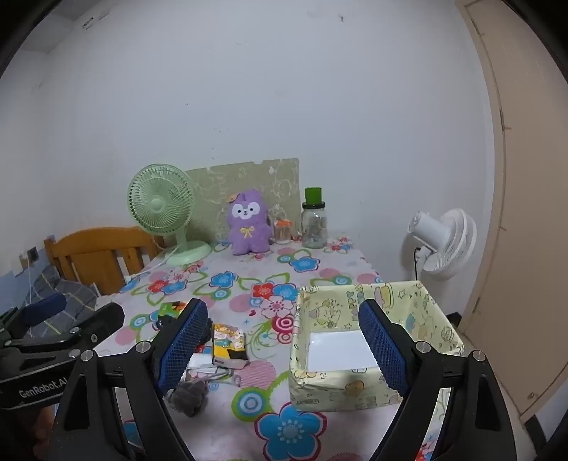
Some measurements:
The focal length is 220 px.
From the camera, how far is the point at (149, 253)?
78.0 centimeters
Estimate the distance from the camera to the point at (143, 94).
58.7 centimeters
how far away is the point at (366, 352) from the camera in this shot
28.4 centimeters
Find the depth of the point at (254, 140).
69.7 centimeters
